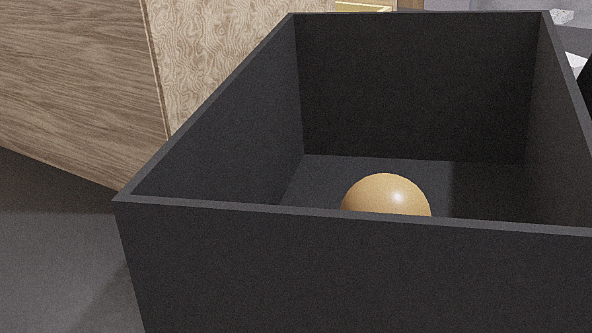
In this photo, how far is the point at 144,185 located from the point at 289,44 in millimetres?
326

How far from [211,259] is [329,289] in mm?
67

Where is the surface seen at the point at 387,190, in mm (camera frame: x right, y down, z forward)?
(63, 17, 421)

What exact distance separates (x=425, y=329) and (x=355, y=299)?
0.132ft

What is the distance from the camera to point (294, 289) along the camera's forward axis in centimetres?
33.2

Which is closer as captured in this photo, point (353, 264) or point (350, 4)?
point (353, 264)

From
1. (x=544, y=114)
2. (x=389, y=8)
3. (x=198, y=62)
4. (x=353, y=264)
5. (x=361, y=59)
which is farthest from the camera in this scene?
(x=389, y=8)

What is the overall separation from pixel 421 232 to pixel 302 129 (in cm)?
42.5

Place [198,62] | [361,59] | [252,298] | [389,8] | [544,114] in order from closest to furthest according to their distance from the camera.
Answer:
[252,298], [544,114], [198,62], [361,59], [389,8]

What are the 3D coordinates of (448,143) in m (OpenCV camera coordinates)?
(0.168, -0.026, 0.673)

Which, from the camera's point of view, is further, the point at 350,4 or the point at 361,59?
the point at 350,4

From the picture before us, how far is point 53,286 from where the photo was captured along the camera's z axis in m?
0.545

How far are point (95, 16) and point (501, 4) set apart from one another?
79.44 inches

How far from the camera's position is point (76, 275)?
557mm

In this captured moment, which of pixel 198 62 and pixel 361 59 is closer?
pixel 198 62

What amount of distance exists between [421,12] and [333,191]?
20.3 cm

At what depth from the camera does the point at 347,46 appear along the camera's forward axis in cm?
64.8

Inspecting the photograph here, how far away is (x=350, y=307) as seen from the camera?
328 millimetres

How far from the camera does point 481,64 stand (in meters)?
0.622

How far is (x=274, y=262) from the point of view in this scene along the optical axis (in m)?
0.326

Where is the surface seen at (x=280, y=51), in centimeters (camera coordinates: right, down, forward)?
(-1.5, -11.4, 60.7)

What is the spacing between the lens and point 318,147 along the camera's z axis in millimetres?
716

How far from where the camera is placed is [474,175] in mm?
652
